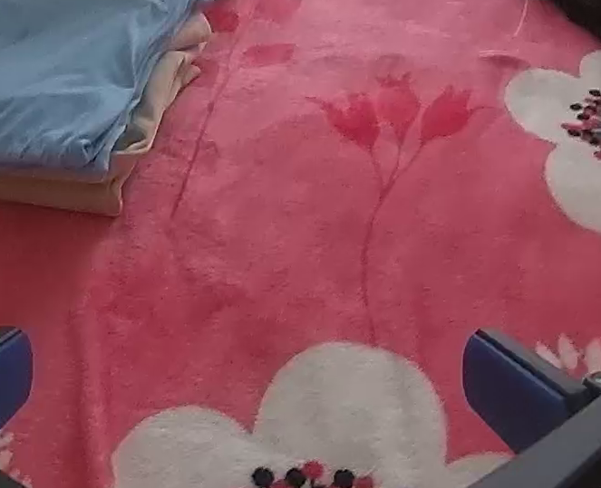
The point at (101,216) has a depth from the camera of 0.430 metres.
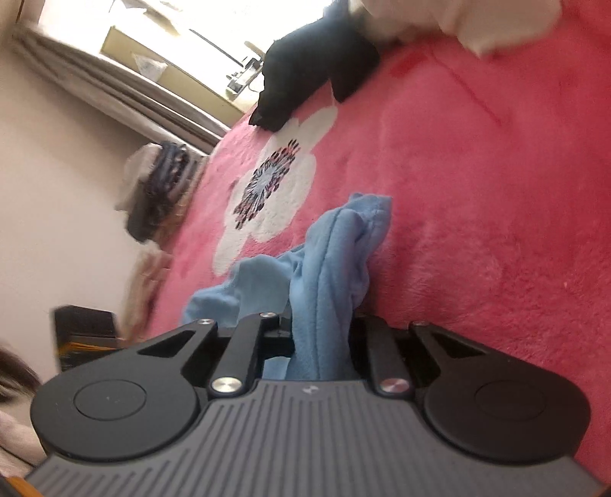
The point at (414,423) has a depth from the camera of 0.043 metres.
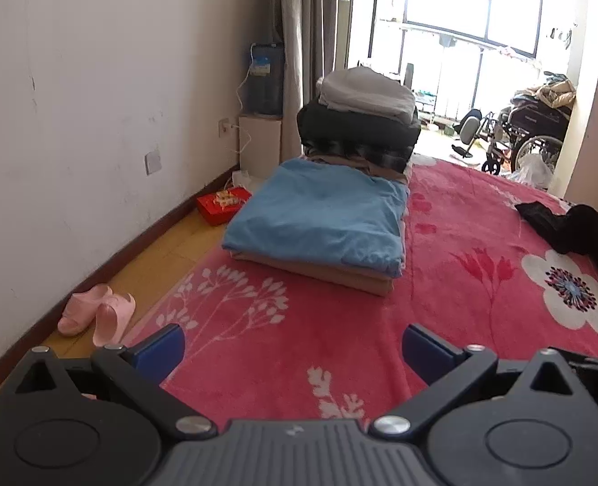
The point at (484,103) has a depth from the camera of 2.754 metres.
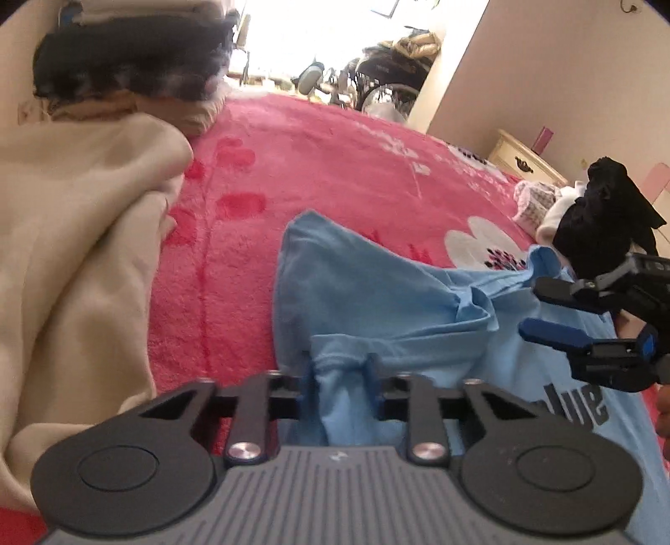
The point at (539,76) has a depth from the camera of 1.253 metres.
